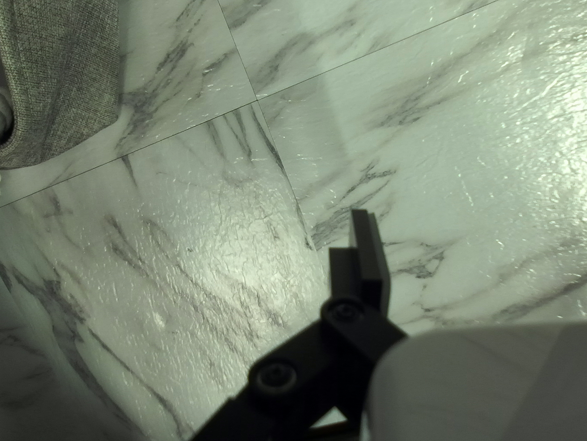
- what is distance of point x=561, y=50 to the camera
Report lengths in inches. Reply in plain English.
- Along the camera's viewing axis, point x=561, y=50 is 12.7 inches out.
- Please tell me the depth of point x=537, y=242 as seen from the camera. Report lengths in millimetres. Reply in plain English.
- Measured from the camera, point x=537, y=242 is 356 millimetres away.
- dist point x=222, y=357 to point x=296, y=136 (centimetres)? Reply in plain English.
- The distance separating point x=222, y=357 and point x=296, y=136 is roughly 22.6 centimetres.
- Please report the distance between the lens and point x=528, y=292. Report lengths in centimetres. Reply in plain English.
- In camera coordinates, point x=528, y=292 has a depth of 36.7 centimetres.
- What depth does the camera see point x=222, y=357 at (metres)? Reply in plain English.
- Along the camera's viewing axis, point x=222, y=357 is 0.435 metres out.
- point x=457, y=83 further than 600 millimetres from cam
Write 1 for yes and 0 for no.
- 0
